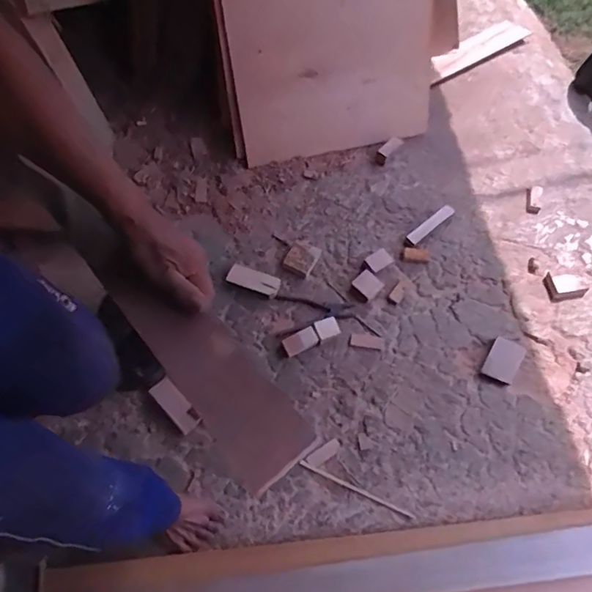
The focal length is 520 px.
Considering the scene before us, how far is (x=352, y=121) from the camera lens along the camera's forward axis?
4.612ft

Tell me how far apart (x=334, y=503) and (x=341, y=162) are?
896mm

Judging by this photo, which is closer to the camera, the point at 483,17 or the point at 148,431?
the point at 148,431

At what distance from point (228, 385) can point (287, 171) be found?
39.98 inches

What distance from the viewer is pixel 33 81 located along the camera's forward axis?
1.460 feet

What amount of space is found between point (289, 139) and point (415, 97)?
0.37 metres

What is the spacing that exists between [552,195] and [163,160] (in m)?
1.07

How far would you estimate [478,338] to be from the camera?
1234mm

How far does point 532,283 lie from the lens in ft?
4.21

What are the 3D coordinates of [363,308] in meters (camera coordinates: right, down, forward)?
(0.165, 0.030, 1.266)

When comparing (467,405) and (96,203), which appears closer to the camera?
(96,203)

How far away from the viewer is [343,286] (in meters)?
1.29

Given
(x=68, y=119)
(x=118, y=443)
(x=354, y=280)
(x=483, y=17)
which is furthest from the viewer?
(x=483, y=17)

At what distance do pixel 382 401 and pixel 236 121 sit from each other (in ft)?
2.66

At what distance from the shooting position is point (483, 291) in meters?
1.29

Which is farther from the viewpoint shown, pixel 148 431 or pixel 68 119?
pixel 148 431

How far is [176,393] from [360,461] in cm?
42.8

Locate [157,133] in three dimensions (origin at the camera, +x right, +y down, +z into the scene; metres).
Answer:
(-0.396, -0.463, 1.470)

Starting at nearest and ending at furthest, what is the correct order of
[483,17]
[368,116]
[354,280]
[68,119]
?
1. [68,119]
2. [354,280]
3. [368,116]
4. [483,17]

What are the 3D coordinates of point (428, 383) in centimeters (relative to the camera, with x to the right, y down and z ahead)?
(30.2, 20.0, 117.7)

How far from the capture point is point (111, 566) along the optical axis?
932 mm

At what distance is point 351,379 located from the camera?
1.19m

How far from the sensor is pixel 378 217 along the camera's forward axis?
138.3cm
